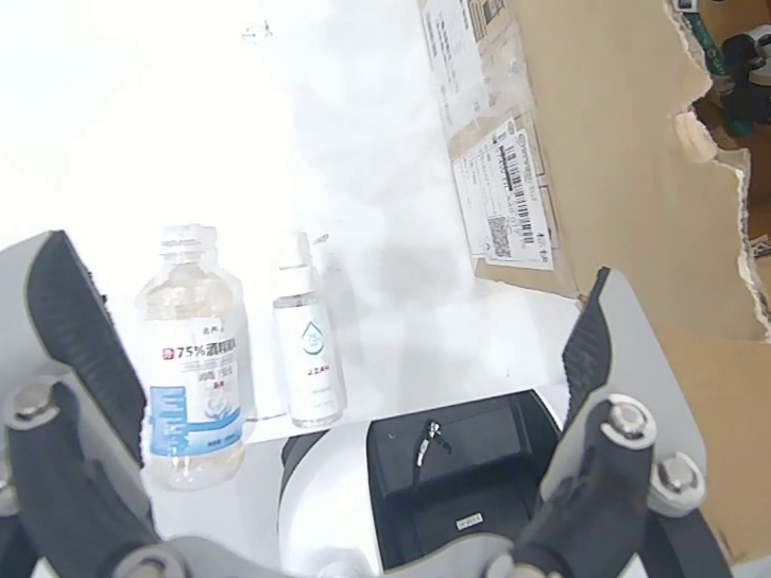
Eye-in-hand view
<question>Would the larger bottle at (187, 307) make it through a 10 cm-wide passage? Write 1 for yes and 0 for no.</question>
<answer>1</answer>
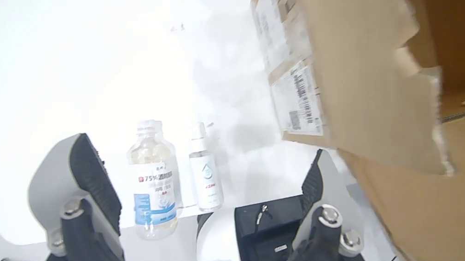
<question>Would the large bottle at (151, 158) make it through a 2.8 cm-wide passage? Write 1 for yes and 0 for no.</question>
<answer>0</answer>
